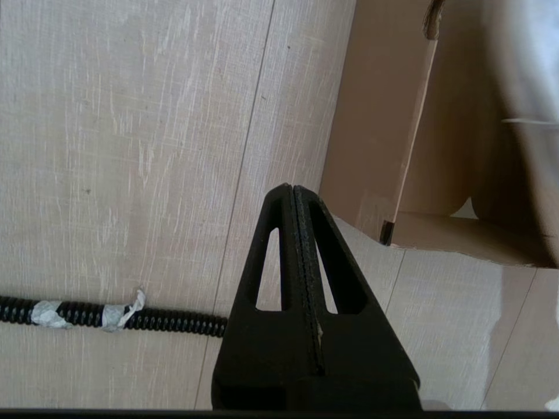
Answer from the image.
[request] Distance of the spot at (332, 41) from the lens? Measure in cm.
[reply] 34.0 centimeters
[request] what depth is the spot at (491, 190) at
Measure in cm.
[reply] 42.6 centimeters
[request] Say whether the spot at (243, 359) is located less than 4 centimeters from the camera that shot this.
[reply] No
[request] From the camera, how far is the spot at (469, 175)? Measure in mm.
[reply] 414 millimeters
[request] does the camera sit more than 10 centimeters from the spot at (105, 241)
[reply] Yes
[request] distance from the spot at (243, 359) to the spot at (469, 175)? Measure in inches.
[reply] 16.1 inches
